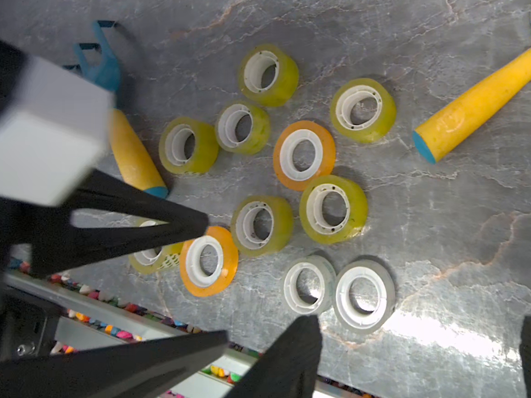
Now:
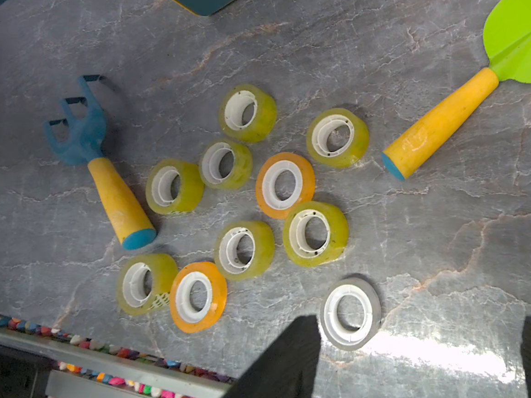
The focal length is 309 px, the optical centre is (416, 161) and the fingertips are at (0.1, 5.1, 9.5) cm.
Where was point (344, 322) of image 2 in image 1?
[356, 305]
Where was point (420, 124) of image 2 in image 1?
[457, 104]
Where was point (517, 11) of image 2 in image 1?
out of view
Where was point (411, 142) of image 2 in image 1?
[446, 123]
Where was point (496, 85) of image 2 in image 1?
out of view
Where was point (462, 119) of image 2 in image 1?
[502, 103]
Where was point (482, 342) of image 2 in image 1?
[502, 339]
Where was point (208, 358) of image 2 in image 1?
[216, 323]
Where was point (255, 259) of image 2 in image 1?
[273, 236]
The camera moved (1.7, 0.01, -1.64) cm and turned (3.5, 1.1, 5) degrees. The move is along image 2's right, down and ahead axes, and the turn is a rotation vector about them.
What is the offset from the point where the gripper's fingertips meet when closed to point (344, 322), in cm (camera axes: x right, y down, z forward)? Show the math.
In image 1: (356, 305)
Lens distortion: small
With the camera's turn undone = (356, 305) rotated by (-3.5, -1.1, -5) degrees = (362, 334)
Parallax in x = 362 − 344 = 18 px
Pixels from centre = 362 − 416 = -54 px
Depth = (focal length × move right − pixels from centre × move ahead) ÷ parallax = (309 × 1.7 − (-54) × (-1.64)) ÷ 18 = (525.3 − 88.56) ÷ 18 = 436.74 ÷ 18 = 24.3 cm
Right of the camera ≈ -5.6 cm
Down from the camera ≈ 11.8 cm
From the fingertips = (right, down, depth) − fingertips = (-5.6, 11.8, 24.3) − (0.1, 5.1, 9.5) = (-5.7, 6.7, 14.8) cm
Between the fingers? no
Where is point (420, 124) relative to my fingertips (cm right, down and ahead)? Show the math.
In image 1: (457, 104)
Lens distortion: small
With the camera's turn undone = (457, 104) rotated by (-3.5, -1.1, -5) degrees = (446, 120)
Parallax in x = 446 − 420 = 26 px
Pixels from centre = 446 − 416 = 30 px
Depth = (focal length × move right − pixels from centre × move ahead) ÷ parallax = (309 × 1.7 − 30 × (-1.64)) ÷ 26 = (525.3 − (-49.2)) ÷ 26 = 574.5 ÷ 26 = 22.1 cm
Right of the camera ≈ 0.4 cm
Down from the camera ≈ -2.4 cm
From the fingertips = (right, down, depth) − fingertips = (0.4, -2.4, 22.1) − (0.1, 5.1, 9.5) = (0.3, -7.5, 12.6) cm
Between the fingers? no
